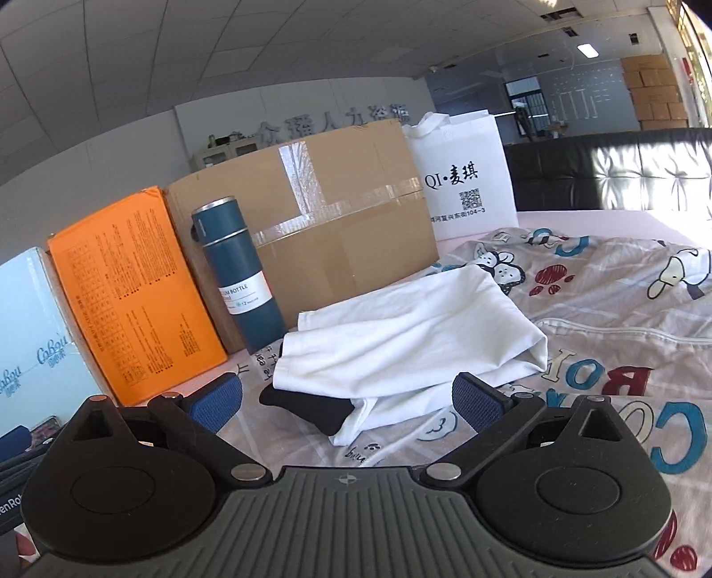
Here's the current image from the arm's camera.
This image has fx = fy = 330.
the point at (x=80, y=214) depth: 2.80 m.
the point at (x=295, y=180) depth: 0.48 m.
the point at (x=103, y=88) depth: 1.95 m.
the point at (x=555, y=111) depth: 4.30 m.
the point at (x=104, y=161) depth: 2.87 m.
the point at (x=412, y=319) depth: 0.33 m.
